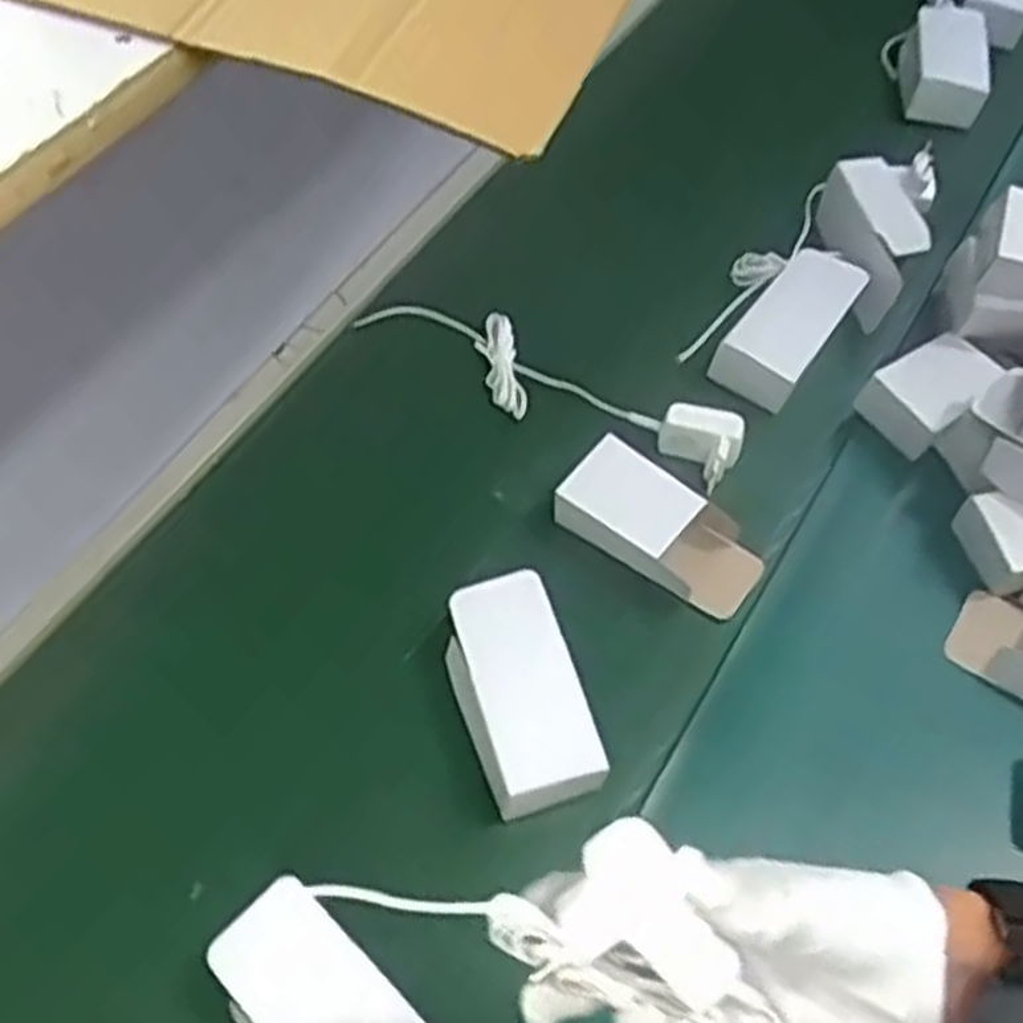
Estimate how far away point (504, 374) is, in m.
0.800
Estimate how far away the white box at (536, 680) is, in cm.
67.5
